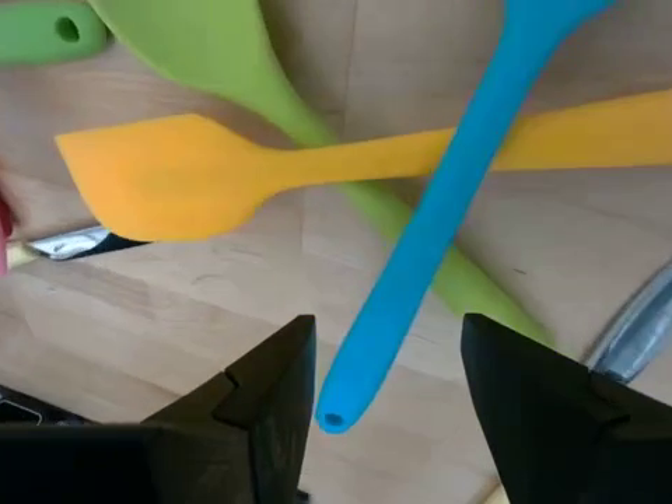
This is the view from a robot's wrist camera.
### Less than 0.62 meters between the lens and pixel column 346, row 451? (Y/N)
Y

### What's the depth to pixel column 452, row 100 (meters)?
0.121 meters

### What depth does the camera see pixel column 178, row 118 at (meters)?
0.131 meters

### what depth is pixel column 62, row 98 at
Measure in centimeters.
16.5 centimeters

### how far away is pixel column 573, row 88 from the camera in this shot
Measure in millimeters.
110 millimeters

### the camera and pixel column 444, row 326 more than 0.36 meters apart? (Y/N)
N

